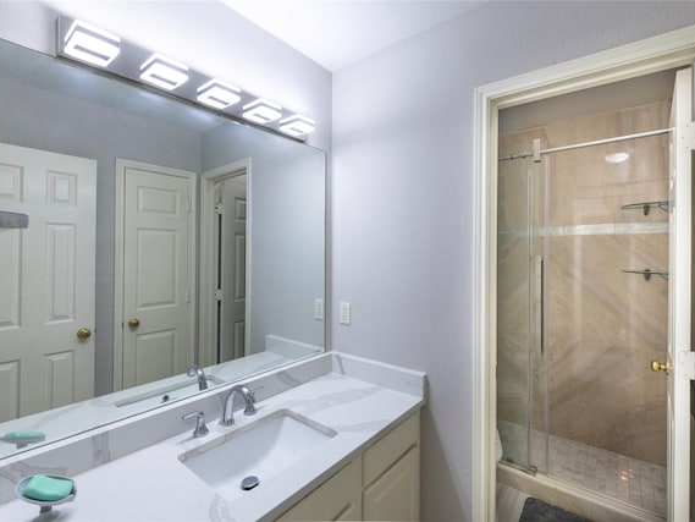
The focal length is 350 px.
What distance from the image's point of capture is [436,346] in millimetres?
1499

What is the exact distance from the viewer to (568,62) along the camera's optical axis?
1.20 metres

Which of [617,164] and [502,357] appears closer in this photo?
[502,357]

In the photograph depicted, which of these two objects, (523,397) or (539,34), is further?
(523,397)

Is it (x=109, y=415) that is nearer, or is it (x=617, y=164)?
(x=109, y=415)

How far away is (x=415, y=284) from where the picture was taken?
1553 millimetres

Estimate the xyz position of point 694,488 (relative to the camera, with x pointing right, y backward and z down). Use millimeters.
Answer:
(1100, -1115, 721)

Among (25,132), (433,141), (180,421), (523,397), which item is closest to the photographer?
(25,132)

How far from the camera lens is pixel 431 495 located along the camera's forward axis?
1508 millimetres

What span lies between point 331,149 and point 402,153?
44 centimetres

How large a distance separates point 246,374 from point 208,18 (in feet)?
4.60

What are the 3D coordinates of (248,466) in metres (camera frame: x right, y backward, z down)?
(-0.35, -1.23, 0.73)

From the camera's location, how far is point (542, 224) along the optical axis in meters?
2.02

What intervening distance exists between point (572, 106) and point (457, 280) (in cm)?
123

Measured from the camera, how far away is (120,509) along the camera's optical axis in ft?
2.69

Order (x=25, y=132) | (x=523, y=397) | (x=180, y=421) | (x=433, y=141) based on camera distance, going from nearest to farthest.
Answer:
1. (x=25, y=132)
2. (x=180, y=421)
3. (x=433, y=141)
4. (x=523, y=397)

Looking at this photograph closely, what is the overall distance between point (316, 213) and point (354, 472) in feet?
3.84

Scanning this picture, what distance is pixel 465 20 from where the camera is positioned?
1.41 metres

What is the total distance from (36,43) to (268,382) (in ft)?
4.42

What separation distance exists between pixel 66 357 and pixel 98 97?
0.79 metres

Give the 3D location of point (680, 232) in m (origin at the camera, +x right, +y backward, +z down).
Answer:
(1.03, -1.09, -0.09)

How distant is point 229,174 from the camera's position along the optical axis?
1423 millimetres

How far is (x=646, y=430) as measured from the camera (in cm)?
206
